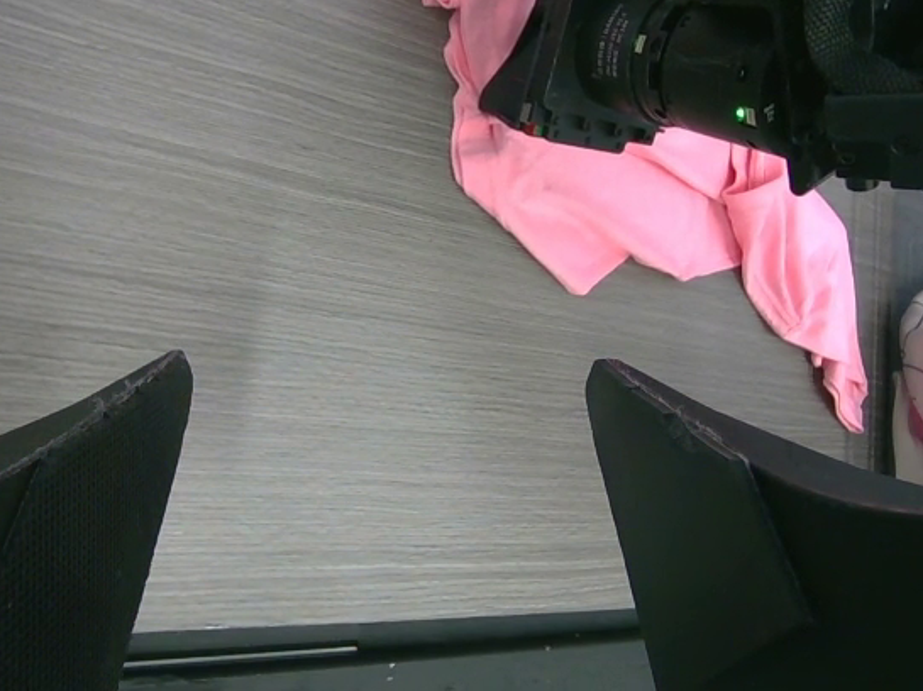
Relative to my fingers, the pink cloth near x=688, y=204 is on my right.
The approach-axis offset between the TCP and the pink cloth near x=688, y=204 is 272 mm.
